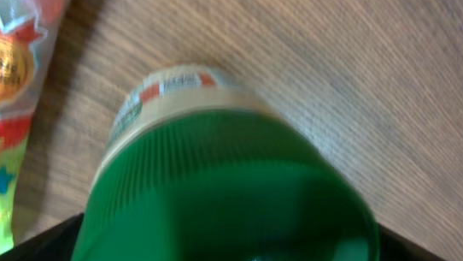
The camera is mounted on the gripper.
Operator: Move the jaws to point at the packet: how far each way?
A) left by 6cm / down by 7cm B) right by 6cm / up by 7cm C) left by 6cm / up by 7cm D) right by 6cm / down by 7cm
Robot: C) left by 6cm / up by 7cm
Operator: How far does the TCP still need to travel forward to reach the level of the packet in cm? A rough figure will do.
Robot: 1cm
